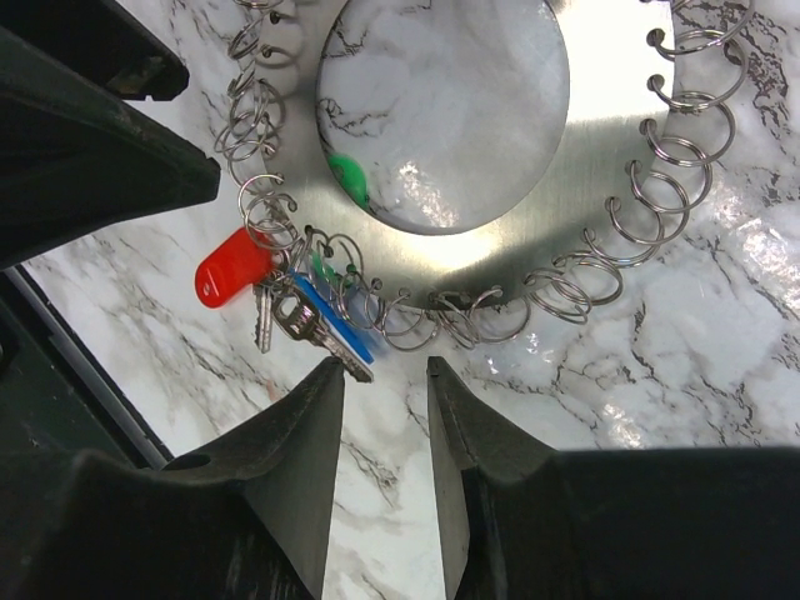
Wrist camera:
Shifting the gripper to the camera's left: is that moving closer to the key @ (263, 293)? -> yes
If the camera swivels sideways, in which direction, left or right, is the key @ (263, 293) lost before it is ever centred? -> right
